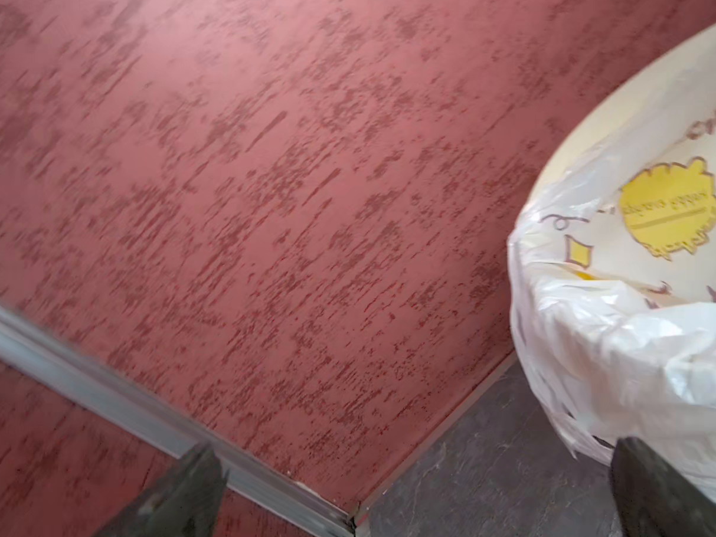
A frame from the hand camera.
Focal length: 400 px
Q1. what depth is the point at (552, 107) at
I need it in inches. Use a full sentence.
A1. Measured from the camera, the point at (552, 107) is 19.5in away.

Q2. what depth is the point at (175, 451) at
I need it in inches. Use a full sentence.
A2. Measured from the camera, the point at (175, 451) is 22.9in away.

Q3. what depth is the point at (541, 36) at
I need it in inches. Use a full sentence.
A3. Measured from the camera, the point at (541, 36) is 18.2in away.

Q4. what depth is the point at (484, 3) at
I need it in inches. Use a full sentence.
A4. Measured from the camera, the point at (484, 3) is 17.4in away.

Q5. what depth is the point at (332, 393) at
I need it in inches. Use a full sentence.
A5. Measured from the camera, the point at (332, 393) is 24.5in away.

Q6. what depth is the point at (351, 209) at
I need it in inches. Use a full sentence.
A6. Measured from the camera, the point at (351, 209) is 20.5in away.

